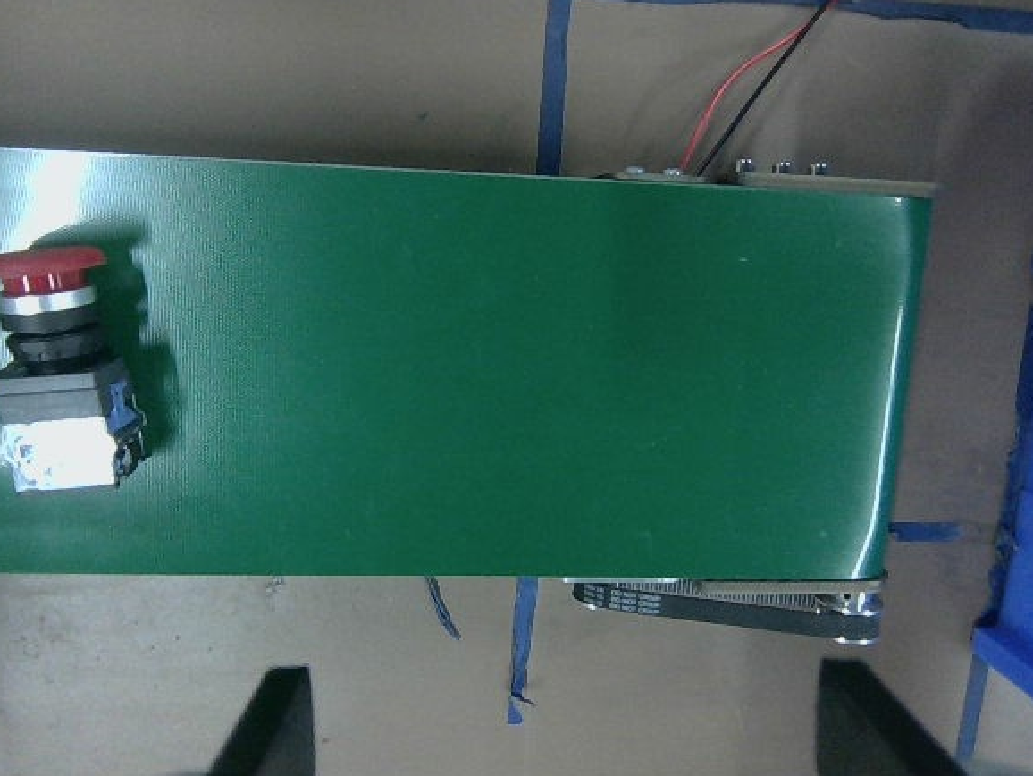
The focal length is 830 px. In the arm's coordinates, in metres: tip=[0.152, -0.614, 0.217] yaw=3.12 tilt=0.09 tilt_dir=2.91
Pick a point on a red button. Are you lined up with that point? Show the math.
Red button: at (36, 270)
Where the gripper would land: (494, 484)
Offset right in the image ≈ -0.147 m
Offset up in the image ≈ 0.083 m
Image right, in the arm's axes = (cos(yaw), sin(yaw)) = (cos(3.12), sin(3.12)) = (-1.000, 0.022)
Image up, in the arm's axes = (-sin(yaw), cos(yaw)) = (-0.022, -1.000)
Move = offset right * image right + offset up * image up = -0.147 * (-1.000, 0.022) + 0.083 * (-0.022, -1.000) = (0.145, -0.086) m
Goal = tip + move = (0.152, -0.614) + (0.145, -0.086) = (0.297, -0.700) m
Distance to move = sqrt(0.145^2 + (-0.086)^2) = 0.169 m
Lined up (within 0.02 m)? 0.169 >= 0.02, so no
